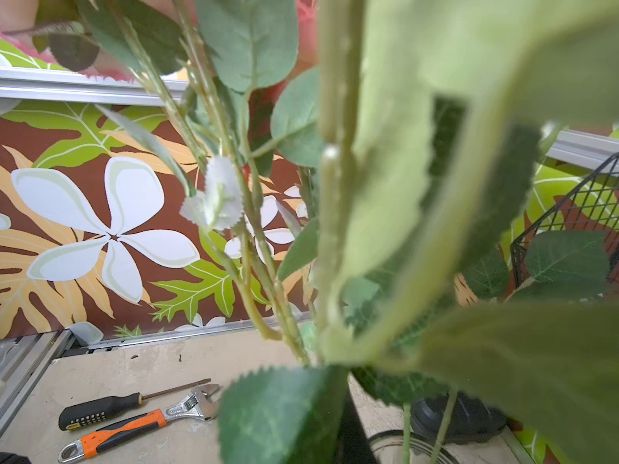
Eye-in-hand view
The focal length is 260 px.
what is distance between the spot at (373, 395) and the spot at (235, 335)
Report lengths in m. 0.49 meters
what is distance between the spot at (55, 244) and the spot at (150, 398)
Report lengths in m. 0.27 meters
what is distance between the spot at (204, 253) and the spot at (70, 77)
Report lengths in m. 0.29 meters
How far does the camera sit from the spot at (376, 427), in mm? 390 millimeters
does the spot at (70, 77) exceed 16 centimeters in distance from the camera yes
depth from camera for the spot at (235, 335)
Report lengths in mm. 521 millimeters
